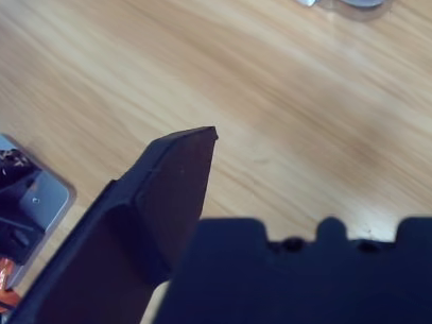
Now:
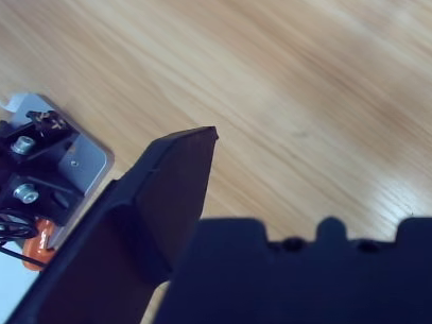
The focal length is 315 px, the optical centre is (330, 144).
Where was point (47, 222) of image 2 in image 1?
[6, 261]
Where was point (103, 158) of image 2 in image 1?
[65, 195]
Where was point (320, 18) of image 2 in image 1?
[277, 56]
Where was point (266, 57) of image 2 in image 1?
[229, 92]
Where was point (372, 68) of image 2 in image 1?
[326, 98]
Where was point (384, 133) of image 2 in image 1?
[340, 156]
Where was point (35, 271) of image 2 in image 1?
out of view
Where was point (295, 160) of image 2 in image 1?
[258, 186]
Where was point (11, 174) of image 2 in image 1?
out of view
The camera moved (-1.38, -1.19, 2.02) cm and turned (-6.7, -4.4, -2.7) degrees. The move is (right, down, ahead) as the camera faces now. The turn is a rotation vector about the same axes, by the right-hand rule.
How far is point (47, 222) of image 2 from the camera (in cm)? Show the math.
In image 1: (6, 261)
Lens distortion: too large to triangulate
Estimated depth ≈ 27.6 cm
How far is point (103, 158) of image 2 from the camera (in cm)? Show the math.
In image 1: (65, 195)
Lens distortion: small
Without the rotation = (65, 195) rotated by (6.7, 4.4, 2.7) degrees = (105, 145)
Shift in y = 145 - 158 = -13 px
Pixels from centre = 145 - 144 = 1 px
Depth = (focal length × move down - pixels from centre × move ahead) / shift = (315 × (-1.19) - 1 × 2.02) / (-13) = (-374.85 - 2.02) / (-13) = -376.87 / (-13) = 29.0 cm
